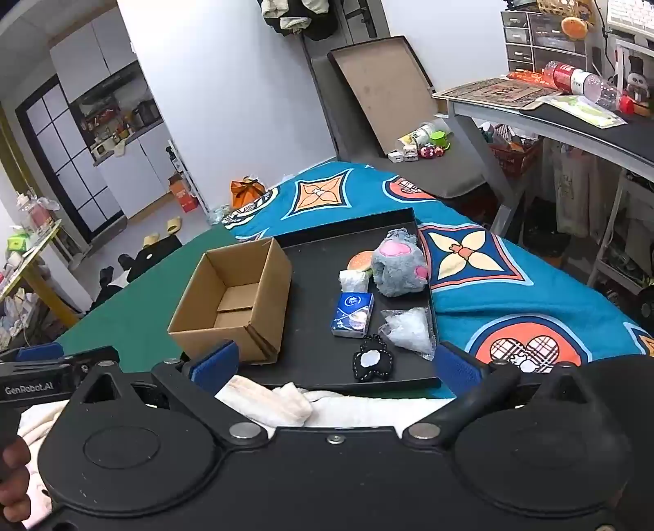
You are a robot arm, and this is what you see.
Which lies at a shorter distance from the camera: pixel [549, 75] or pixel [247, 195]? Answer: pixel [549, 75]
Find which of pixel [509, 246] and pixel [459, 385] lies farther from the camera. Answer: pixel [509, 246]
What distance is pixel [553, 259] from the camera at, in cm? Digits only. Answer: 69.8
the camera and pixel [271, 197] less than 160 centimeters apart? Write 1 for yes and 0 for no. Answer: 1
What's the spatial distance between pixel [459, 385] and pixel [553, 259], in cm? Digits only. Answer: 82.5
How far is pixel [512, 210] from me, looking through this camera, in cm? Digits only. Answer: 75.2
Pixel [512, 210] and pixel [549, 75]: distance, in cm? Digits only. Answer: 42.7
